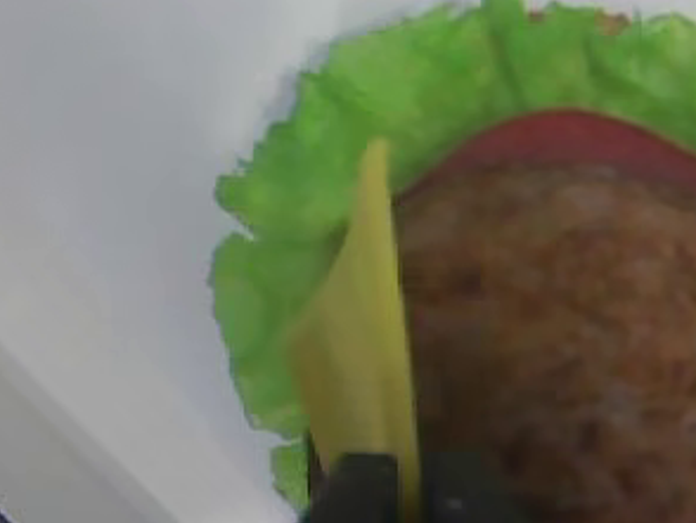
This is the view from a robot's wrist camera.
(1) In this photo, does the spot at pixel column 472, row 1 lie less than 40 centimetres from the point the shot was taken from? Write 1 for yes and 0 for no.
Solution: 1
(2) Straight-line distance, the spot at pixel column 192, row 294 to the spot at pixel column 8, row 424? Roughly is fine. Write numbers in words.
Solution: five centimetres
(3) Can you tell how far the spot at pixel column 522, row 453 is from the camera? Roughly is fine. Write numbers in words.
Solution: nineteen centimetres
(4) How far away does the spot at pixel column 446, row 140 sit from the point where this was shot? Roughly is fine. Write numbers in words.
Solution: twenty-one centimetres
(5) What is the direct line distance between the spot at pixel column 472, row 1 and the spot at pixel column 429, row 339? Roughly is fine. Write numbers in words.
Solution: eight centimetres
(6) Looking at this photo, what's the depth of the spot at pixel column 633, row 438? Roughly is fine. Write numbers in words.
Solution: nineteen centimetres
(7) Need depth of the spot at pixel column 429, row 339 from the camera. Roughly is fine. Write numbers in words.
Solution: nineteen centimetres
